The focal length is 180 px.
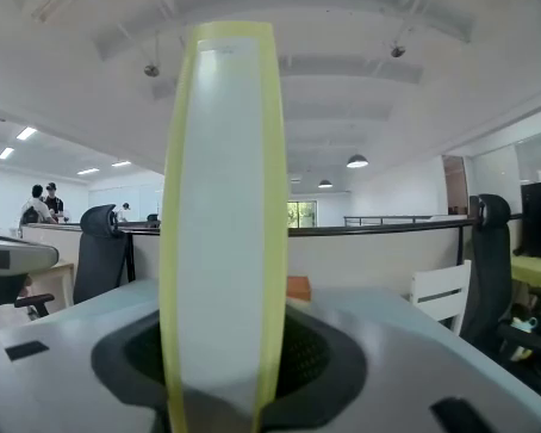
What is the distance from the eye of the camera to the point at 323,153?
5523mm

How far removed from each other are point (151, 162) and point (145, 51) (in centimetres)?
243.7

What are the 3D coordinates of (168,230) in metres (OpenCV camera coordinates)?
(-0.034, 0.005, 0.054)

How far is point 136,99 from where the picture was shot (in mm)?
2385

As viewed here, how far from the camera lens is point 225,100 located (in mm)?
60

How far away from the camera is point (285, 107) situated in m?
3.777

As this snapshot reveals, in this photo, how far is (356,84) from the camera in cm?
297.7

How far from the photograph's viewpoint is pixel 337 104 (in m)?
3.613

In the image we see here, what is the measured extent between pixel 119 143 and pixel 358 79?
15.127ft

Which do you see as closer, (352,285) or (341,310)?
(341,310)

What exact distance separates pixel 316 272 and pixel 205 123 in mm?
800

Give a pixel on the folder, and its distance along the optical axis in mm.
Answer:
(219, 205), 56 mm

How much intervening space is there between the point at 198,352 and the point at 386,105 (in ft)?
16.376

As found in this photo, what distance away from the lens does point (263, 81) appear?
64 millimetres

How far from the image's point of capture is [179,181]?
5.5 cm

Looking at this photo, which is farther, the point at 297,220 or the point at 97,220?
the point at 297,220

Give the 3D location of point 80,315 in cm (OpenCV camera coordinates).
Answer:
(-57.3, 33.0, 33.0)

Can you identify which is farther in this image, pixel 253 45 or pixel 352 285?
pixel 352 285
